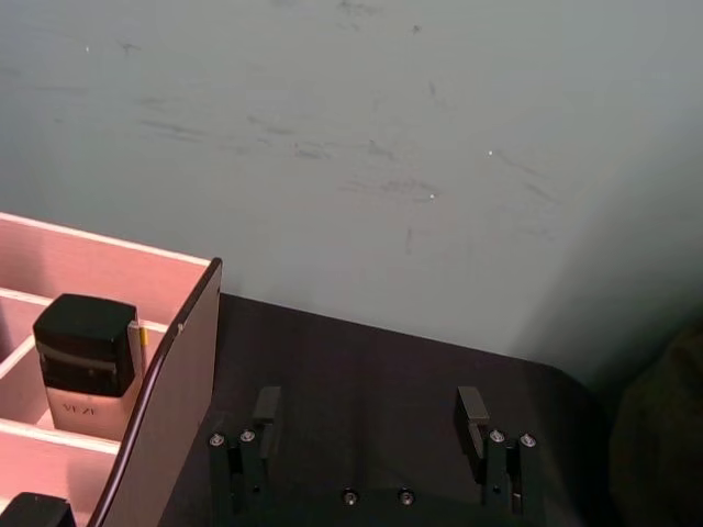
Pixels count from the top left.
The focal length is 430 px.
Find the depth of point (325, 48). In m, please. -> 0.346 m.
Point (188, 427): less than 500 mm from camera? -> Yes.
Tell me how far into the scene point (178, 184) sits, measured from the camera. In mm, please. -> 416 mm.
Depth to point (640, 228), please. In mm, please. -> 424 mm.
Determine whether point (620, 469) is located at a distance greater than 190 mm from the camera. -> Yes.
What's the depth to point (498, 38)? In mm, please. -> 337 mm.
